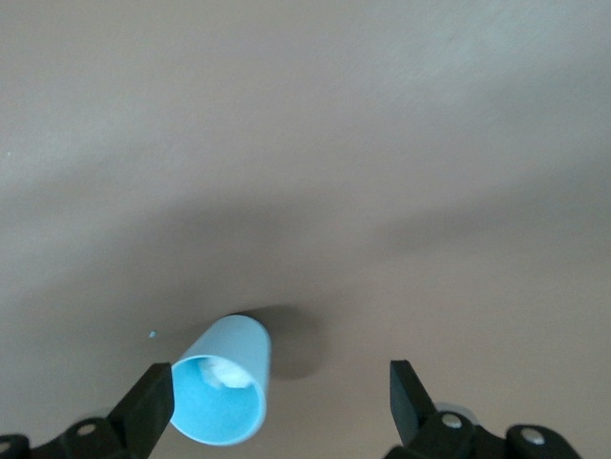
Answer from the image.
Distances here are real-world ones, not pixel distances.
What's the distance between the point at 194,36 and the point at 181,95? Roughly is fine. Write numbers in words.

Four centimetres

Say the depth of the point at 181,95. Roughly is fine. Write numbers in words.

Twenty-nine centimetres

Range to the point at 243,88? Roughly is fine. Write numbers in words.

Twenty-nine centimetres

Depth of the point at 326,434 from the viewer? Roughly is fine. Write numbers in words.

Thirty-six centimetres

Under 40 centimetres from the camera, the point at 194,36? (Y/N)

Y

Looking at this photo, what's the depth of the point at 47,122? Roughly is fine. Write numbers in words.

Thirty-one centimetres

